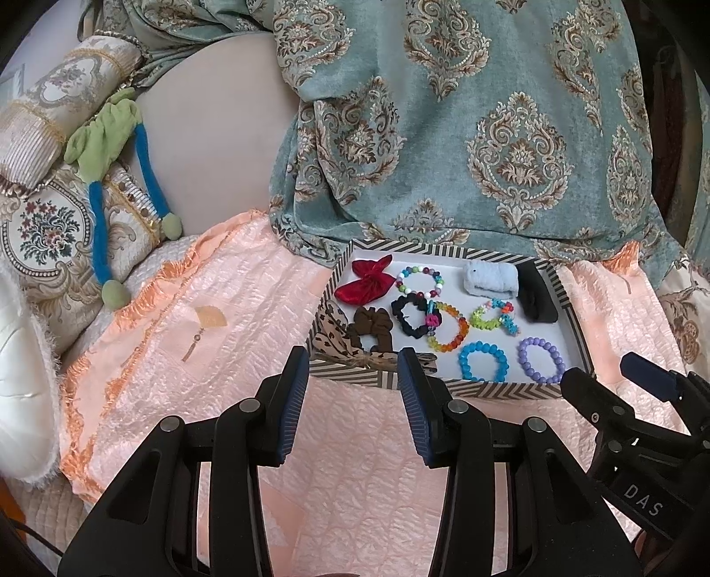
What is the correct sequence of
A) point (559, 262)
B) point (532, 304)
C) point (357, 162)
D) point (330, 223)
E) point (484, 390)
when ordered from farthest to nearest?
point (330, 223) > point (357, 162) > point (559, 262) > point (532, 304) > point (484, 390)

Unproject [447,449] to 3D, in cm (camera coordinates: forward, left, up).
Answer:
(6.4, -2.7, -4.4)

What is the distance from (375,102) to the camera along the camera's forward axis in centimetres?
41.9

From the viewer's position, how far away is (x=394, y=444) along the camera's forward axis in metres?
0.220

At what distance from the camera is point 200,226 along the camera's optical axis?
65.7 cm

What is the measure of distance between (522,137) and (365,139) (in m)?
0.293

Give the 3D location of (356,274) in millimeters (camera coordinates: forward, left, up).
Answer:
(408, -8, 24)

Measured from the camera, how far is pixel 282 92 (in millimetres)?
428

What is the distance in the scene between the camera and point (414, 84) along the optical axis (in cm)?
34.1

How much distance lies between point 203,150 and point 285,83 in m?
0.260

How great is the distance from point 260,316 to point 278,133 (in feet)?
1.255

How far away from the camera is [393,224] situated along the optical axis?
475 mm

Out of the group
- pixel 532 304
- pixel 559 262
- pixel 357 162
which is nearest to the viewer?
pixel 532 304

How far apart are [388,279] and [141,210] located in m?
0.670

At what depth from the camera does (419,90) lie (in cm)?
34.5

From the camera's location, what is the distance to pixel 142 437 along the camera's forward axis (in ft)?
0.619

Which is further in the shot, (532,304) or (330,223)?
(330,223)

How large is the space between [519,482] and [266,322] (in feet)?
1.023

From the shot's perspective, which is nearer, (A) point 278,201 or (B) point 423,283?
(B) point 423,283

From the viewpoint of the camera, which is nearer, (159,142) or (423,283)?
(423,283)

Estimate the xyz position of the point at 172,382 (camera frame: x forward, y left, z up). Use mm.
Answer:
(278, 225, -116)

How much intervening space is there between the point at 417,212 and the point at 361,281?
0.609 feet

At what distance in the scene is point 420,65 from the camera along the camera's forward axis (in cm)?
31.6
